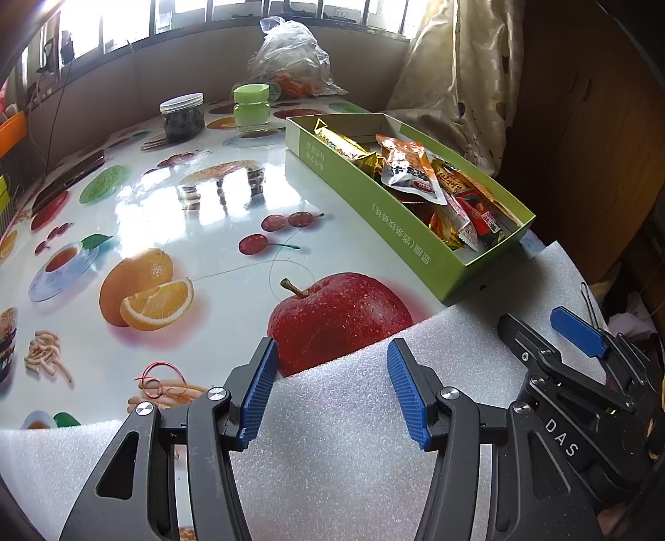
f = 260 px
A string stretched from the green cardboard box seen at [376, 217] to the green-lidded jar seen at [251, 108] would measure 10 in.
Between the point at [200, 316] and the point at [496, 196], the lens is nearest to the point at [200, 316].
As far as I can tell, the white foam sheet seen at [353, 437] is 4 in from the camera.
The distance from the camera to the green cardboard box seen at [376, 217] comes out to 7 in.
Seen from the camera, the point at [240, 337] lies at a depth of 5 in.
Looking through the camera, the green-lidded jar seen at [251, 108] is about 11 in away.
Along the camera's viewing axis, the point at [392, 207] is 6 in out.
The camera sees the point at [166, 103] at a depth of 10 in.
